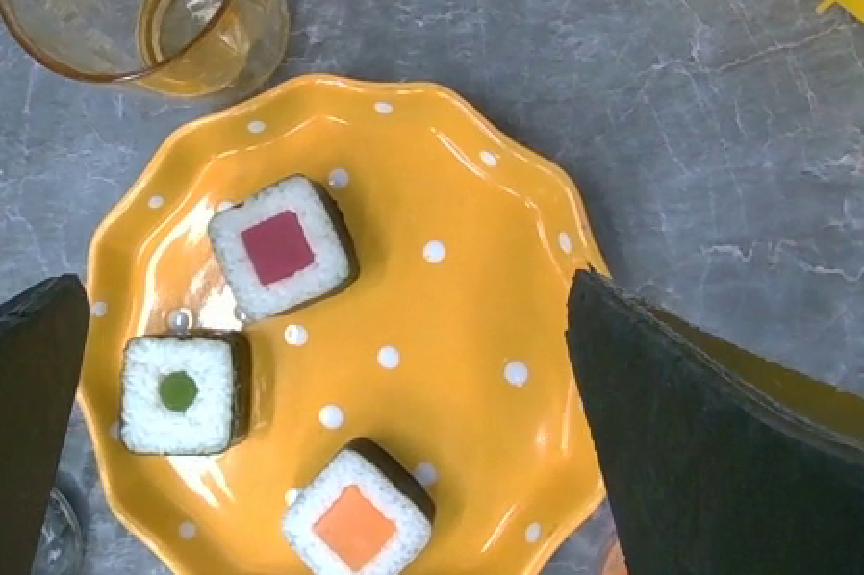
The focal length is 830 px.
Would 3 centimeters of travel straight ahead put the fingertips further forward than the dotted yellow plate @ <416, 366>?
Answer: Nope.
Could you check whether the dotted yellow plate @ <416, 366> is right or left of the gripper in this image?
Answer: Right.
